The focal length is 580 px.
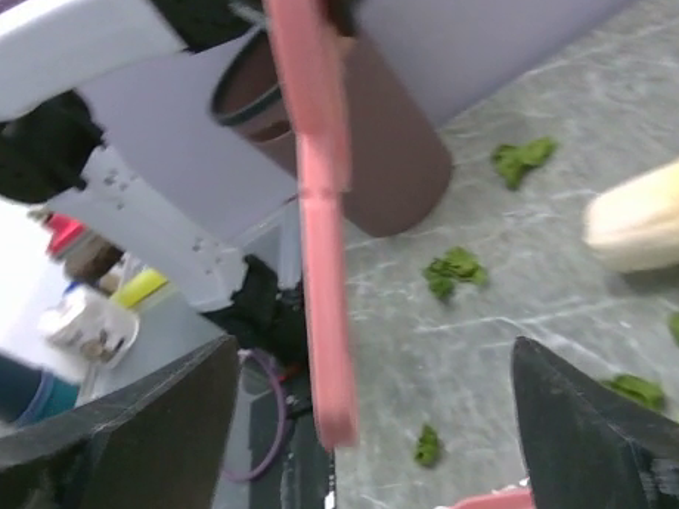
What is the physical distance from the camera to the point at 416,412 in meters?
0.569

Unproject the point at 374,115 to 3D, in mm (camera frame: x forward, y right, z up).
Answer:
(639, 39, 151)

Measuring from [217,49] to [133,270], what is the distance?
568 millimetres

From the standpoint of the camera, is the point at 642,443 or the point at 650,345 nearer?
the point at 642,443

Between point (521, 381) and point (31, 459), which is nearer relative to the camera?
point (31, 459)

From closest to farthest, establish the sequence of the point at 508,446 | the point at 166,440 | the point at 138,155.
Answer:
the point at 166,440
the point at 508,446
the point at 138,155

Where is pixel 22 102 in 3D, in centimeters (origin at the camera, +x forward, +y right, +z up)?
(43.1, -22.1, 10.6)

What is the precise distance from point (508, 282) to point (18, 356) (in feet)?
7.421

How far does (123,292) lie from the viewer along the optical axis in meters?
1.151

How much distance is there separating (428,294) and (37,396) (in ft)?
6.320

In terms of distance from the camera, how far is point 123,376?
1.014m

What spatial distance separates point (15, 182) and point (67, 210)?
0.047 meters

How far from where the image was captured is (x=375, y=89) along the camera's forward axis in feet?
2.077

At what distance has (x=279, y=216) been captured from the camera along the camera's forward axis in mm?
952

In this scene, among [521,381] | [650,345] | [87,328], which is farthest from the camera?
[87,328]

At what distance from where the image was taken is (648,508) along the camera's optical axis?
64 mm

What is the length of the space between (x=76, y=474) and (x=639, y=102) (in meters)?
0.654

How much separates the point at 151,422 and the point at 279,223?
2.781 feet

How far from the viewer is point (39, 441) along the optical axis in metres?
0.082

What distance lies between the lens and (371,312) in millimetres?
693

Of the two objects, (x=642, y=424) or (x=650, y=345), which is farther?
(x=650, y=345)

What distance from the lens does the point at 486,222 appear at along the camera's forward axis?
648 mm

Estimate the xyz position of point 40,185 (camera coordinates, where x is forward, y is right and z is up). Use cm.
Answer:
(48.5, -23.6, 5.5)
